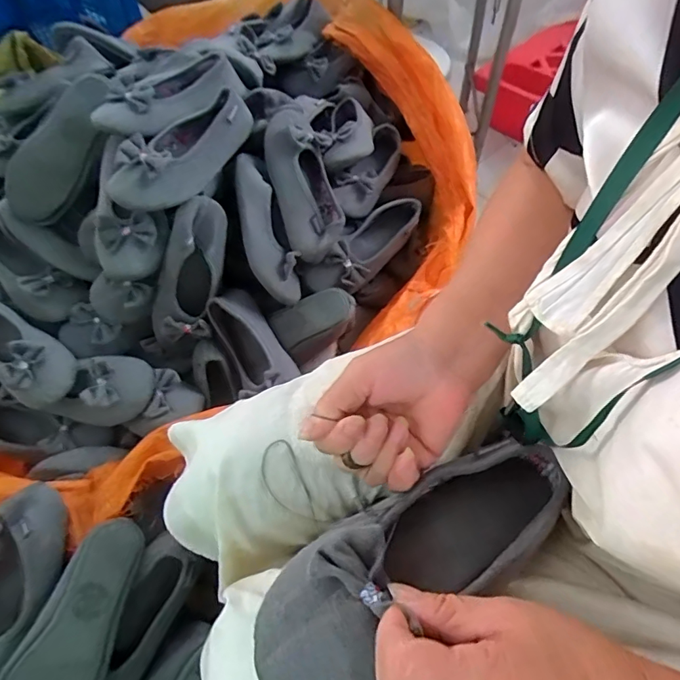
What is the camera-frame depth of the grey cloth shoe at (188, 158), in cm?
65.4
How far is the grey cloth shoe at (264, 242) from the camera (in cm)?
70.4
